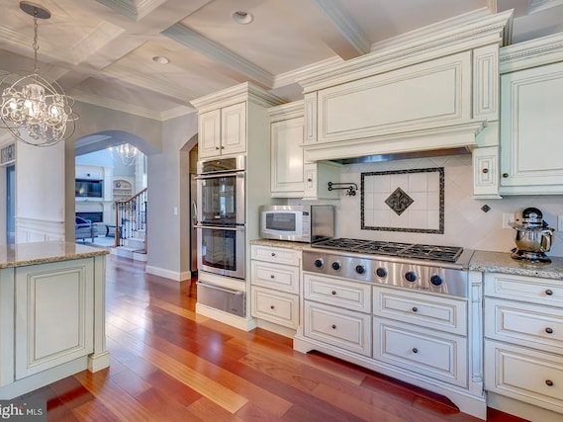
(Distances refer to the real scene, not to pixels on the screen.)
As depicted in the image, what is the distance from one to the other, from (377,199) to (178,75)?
2660mm

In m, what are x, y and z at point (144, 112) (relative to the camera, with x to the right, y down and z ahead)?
(-2.21, -1.61, 4.92)

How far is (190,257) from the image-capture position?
5097 millimetres

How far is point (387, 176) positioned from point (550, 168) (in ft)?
3.89

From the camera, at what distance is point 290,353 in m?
2.55

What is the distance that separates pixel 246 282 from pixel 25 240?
5.27 meters

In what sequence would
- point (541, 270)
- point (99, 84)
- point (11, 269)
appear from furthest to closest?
point (99, 84)
point (11, 269)
point (541, 270)

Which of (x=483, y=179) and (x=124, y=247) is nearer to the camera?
(x=483, y=179)

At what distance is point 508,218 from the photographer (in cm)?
219

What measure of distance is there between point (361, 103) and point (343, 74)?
0.31 meters

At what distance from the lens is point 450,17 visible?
7.33 ft

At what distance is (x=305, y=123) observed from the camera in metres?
2.72

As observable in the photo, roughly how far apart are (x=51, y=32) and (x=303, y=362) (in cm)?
359

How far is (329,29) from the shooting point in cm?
222

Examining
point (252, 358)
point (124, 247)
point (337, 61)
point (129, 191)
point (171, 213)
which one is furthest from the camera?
point (129, 191)

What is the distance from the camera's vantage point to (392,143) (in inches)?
88.8

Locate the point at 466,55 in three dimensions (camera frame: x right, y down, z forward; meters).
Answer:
(1.26, -1.06, 1.96)

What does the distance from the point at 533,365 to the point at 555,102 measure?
64.0 inches

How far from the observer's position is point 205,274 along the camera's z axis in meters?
3.43

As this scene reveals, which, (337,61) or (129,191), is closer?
(337,61)

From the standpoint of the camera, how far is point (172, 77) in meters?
3.57

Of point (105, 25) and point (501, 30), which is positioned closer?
point (501, 30)

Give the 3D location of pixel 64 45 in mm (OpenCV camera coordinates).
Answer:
(-2091, -1600, 2970)
